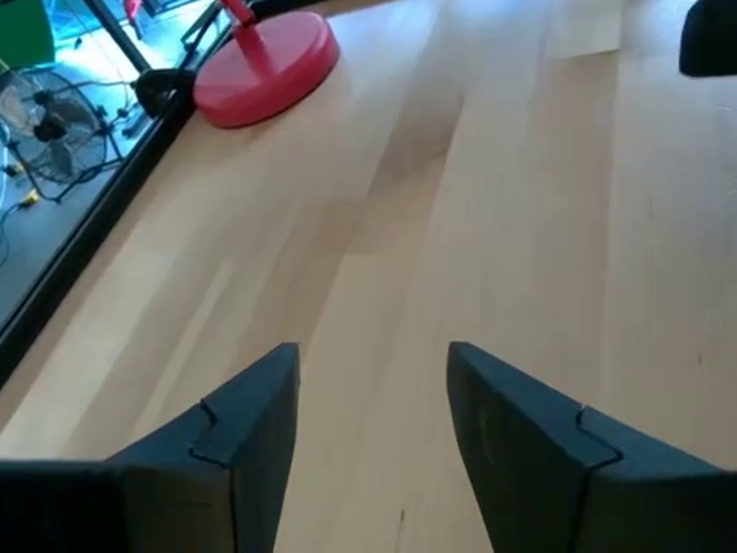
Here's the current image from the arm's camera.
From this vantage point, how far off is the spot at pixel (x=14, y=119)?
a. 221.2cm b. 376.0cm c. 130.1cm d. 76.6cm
a
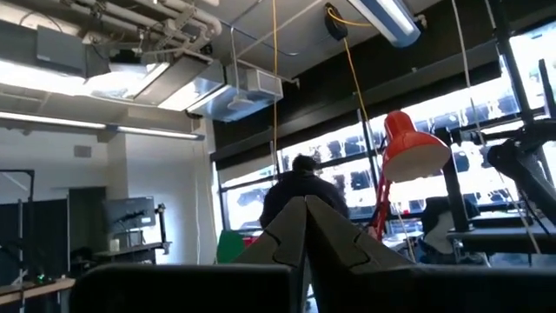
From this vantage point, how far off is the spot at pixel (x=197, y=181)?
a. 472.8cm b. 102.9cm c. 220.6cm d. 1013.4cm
a
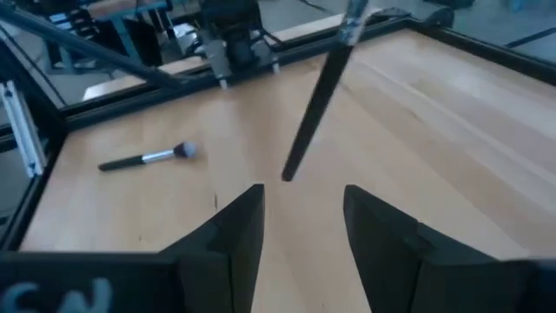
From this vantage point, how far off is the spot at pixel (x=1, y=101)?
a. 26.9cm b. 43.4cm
b
